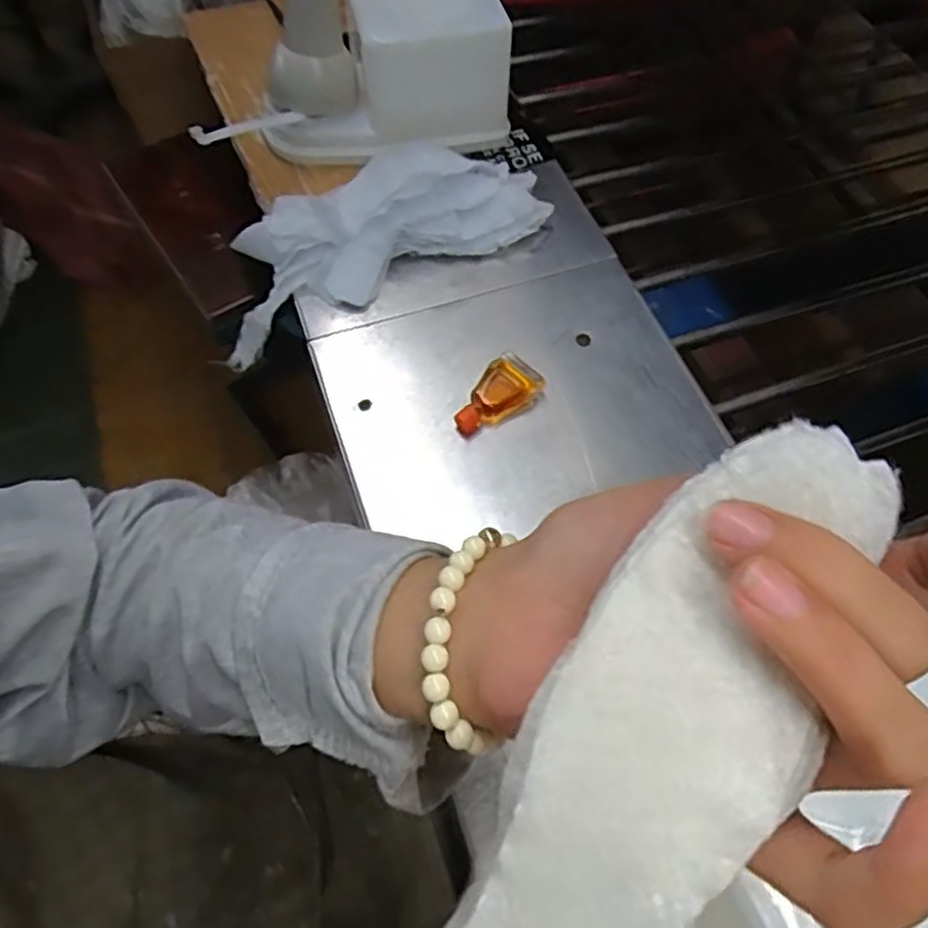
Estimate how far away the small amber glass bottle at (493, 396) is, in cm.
47.2
